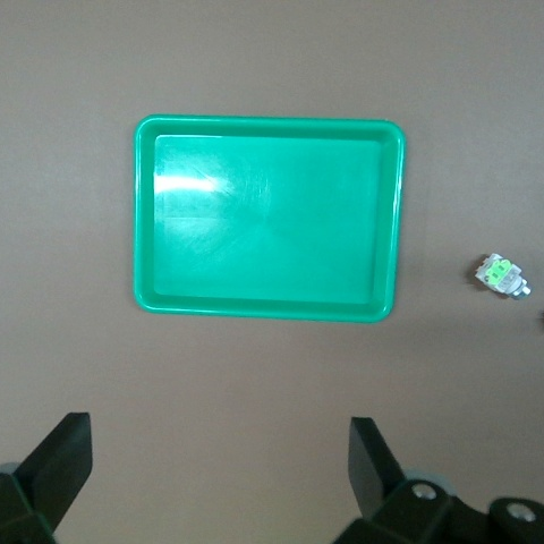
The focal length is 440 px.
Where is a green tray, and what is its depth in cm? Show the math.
Pixel: (265, 218)
Edge pixels: (134, 215), (398, 222)
Span in pixels = sqrt((398 - 134)**2 + (222 - 215)**2) = 264 px
Actual span ~ 33.8 cm
Distance = focal length * actual span / span in pixels = 440 * 33.8 / 264 = 56.3 cm
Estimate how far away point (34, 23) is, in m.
0.560
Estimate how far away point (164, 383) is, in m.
0.620
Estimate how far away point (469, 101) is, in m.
0.549
